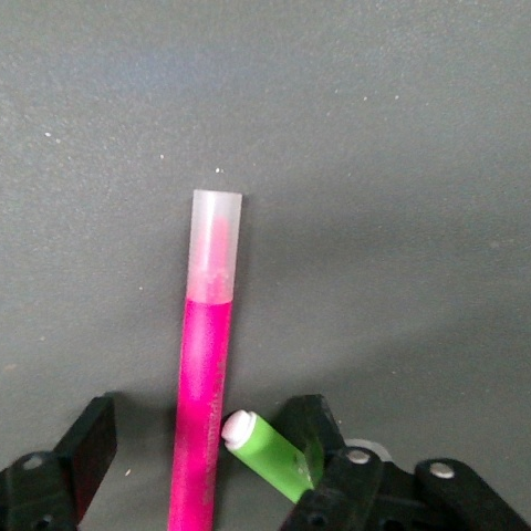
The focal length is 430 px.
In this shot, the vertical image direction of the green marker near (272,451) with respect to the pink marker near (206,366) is down.
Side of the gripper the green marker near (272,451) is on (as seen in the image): right
